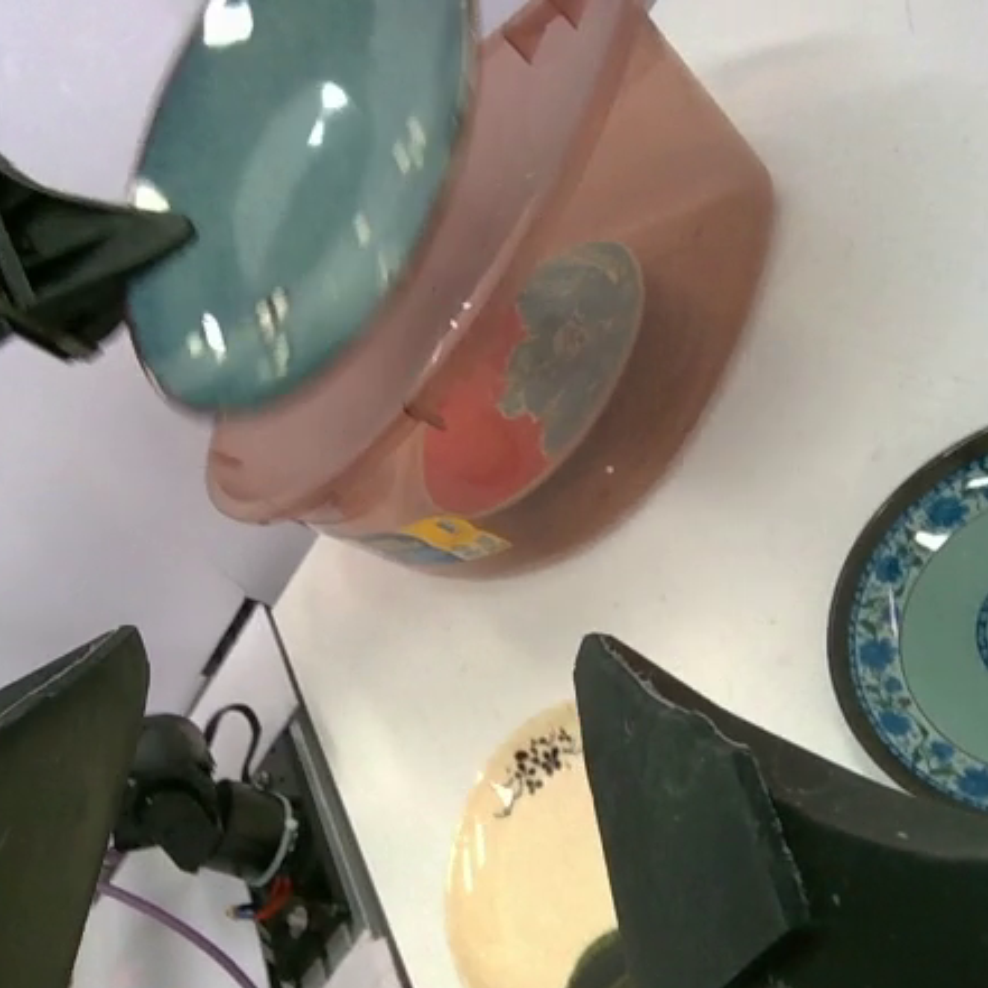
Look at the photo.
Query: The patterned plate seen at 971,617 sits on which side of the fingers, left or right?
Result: right
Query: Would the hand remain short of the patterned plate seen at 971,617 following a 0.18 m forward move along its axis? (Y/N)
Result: N
